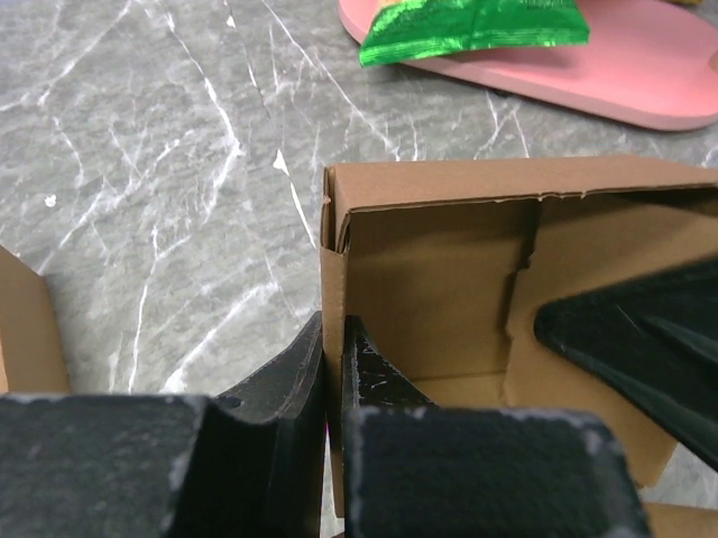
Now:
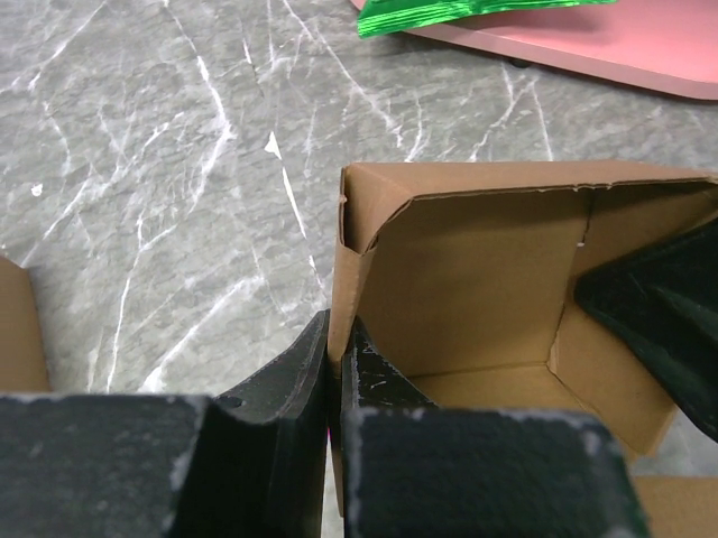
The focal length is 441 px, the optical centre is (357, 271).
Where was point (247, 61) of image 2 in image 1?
[252, 84]
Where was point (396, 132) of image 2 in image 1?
[395, 153]
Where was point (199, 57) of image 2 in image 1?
[206, 79]
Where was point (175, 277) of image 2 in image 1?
[192, 284]
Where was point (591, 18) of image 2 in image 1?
[565, 56]
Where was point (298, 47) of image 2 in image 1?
[301, 73]
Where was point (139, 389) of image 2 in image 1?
[160, 390]
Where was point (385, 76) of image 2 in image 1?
[382, 102]
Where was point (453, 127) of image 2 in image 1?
[446, 148]
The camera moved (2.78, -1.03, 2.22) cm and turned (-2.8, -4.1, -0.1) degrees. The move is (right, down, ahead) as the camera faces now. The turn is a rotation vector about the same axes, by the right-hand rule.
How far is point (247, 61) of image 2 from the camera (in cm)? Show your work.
Same point in image 1: (252, 84)
Lens distortion: small
Corrected for the turn = (252, 84) rotated by (2.8, 4.1, 0.1) degrees = (283, 61)
Disparity in x = 283 - 247 = 36 px
Pixels from centre = 283 - 357 = -74 px
Depth = (focal length * move right - pixels from centre * move ahead) / disparity = (441 * 2.78 - (-74) * 2.22) / 36 = (1225.98 - (-164.28)) / 36 = 1390.26 / 36 = 38.6 cm
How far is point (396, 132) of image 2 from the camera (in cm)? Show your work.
Same point in image 1: (395, 153)
Lens distortion: small
Corrected for the turn = (395, 153) rotated by (2.8, 4.1, 0.1) degrees = (428, 129)
Disparity in x = 428 - 396 = 32 px
Pixels from centre = 428 - 357 = 71 px
Depth = (focal length * move right - pixels from centre * move ahead) / disparity = (441 * 2.78 - 71 * 2.22) / 32 = (1225.98 - 157.62) / 32 = 1068.36 / 32 = 33.4 cm
